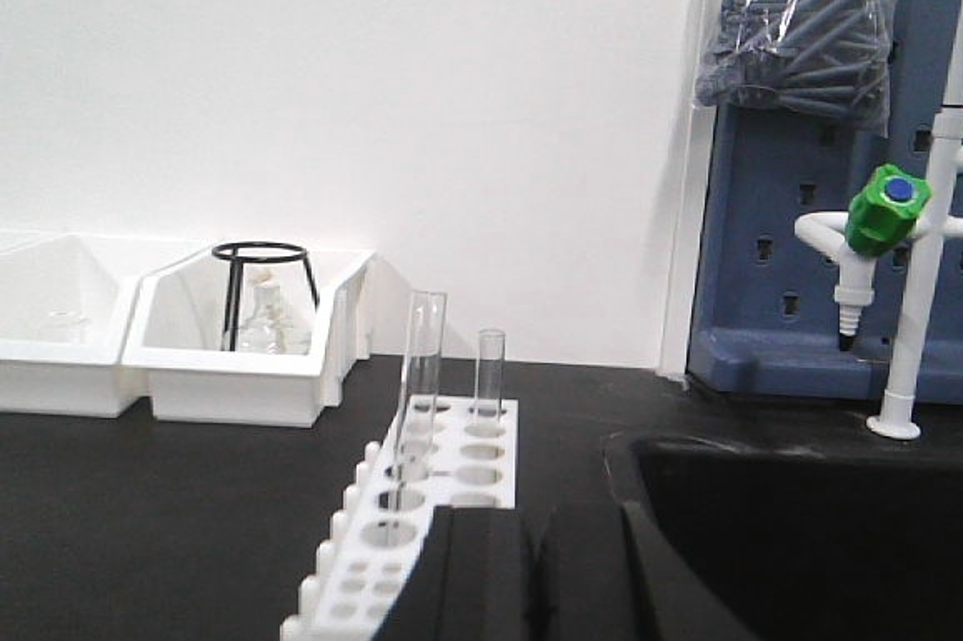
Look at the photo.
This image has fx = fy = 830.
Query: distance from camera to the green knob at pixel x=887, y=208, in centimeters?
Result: About 50.1 cm.
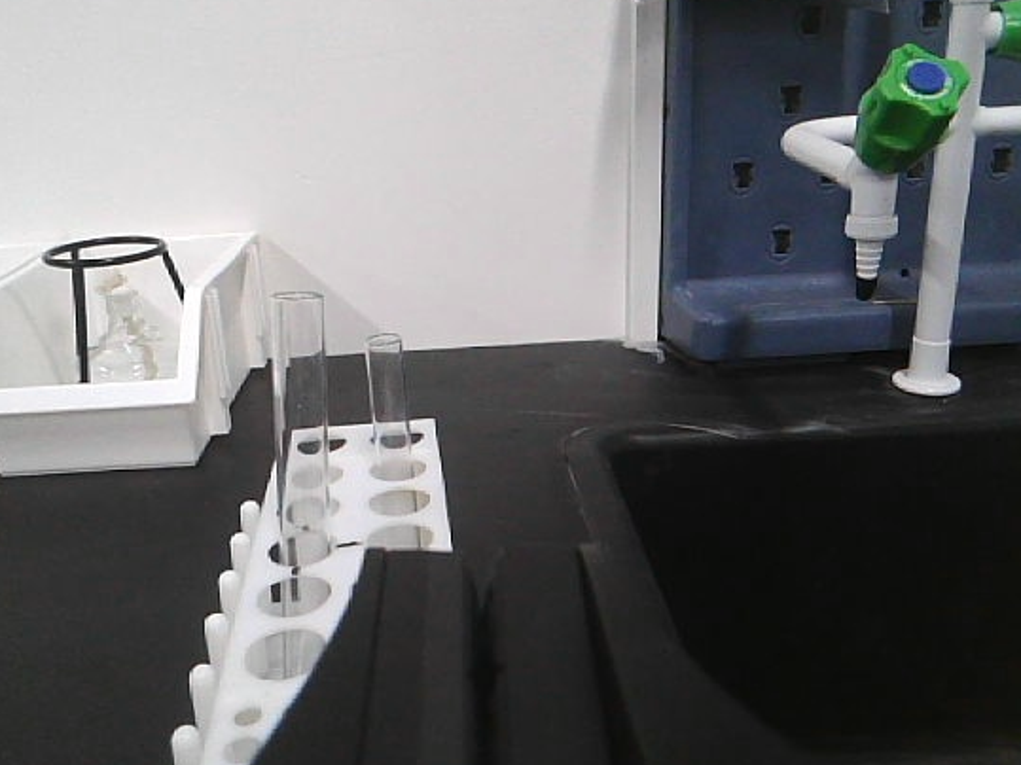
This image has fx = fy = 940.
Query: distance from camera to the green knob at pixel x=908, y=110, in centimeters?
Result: About 42.2 cm.
